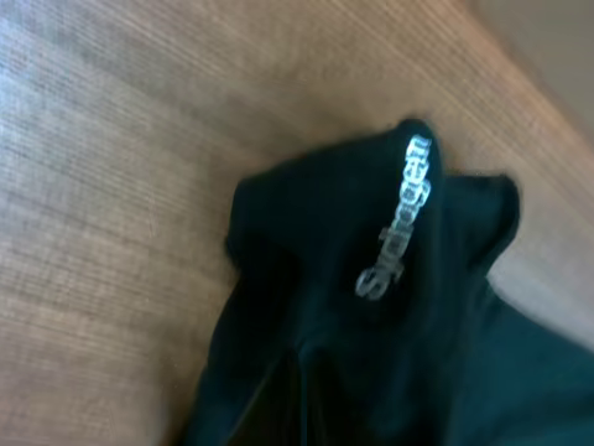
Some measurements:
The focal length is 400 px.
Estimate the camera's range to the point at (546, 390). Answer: 227 millimetres.
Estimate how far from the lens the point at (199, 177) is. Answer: About 138 millimetres from the camera.
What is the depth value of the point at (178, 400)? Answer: That's 148 millimetres.
